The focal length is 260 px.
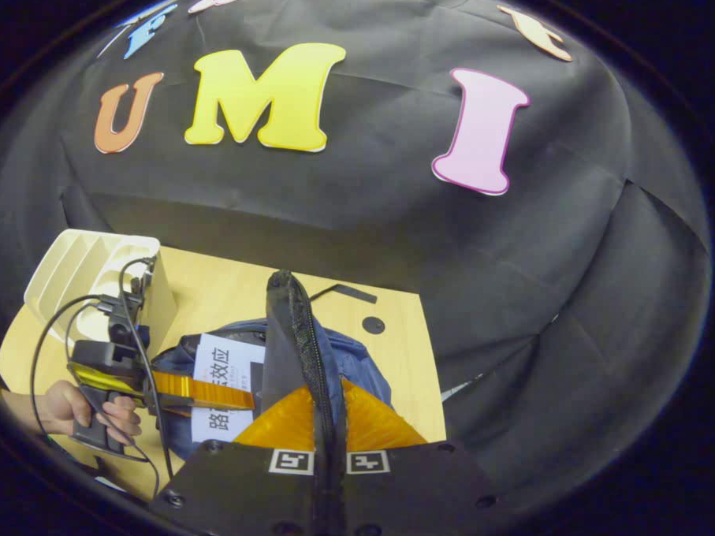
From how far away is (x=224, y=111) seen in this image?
0.438 m

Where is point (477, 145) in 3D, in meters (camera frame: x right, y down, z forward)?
(0.242, -0.277, 0.424)

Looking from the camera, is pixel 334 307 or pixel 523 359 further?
pixel 523 359

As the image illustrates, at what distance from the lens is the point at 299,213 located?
0.569 meters

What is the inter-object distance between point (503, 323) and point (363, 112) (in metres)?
0.717

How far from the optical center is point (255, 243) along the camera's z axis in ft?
2.094

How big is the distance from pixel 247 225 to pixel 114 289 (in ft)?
1.198

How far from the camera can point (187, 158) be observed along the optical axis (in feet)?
1.648

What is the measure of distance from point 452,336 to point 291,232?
58.6cm

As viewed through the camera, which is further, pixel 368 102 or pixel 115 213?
pixel 115 213

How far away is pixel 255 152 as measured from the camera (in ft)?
1.636

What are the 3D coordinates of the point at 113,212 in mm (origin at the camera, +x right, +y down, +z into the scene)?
(-792, -246, 559)

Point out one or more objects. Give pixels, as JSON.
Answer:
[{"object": "empty bookshelf", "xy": [87, 280]}]

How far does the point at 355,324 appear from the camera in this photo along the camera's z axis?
0.595m

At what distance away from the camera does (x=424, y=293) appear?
0.703 meters

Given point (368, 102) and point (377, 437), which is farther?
point (368, 102)

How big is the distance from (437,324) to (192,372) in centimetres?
64.8

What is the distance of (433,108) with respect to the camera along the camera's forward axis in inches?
15.87
